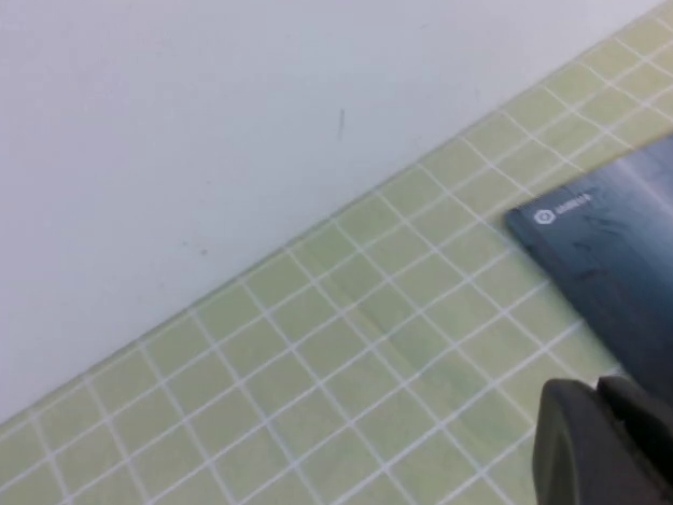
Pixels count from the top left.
Tell me how far into the scene the book near <628, 242> sits, measured from the camera. (Unit: inches)
=> Looks like 20.1 inches.
Who's closer to the camera, the spot at pixel <518, 55> or the spot at pixel <112, 13>?
=> That's the spot at pixel <112, 13>.
Depth estimate for the spot at pixel <473, 387>, please. (Unit: inches)
=> I'd estimate 18.3 inches.
Estimate how far the spot at pixel <281, 26> lies from the book near <628, 242> in the physical scene. (Unit: inches)
=> About 12.3 inches apart.
The spot at pixel <34, 453> is less than 33 inches from camera, true? (Y/N)
=> Y.
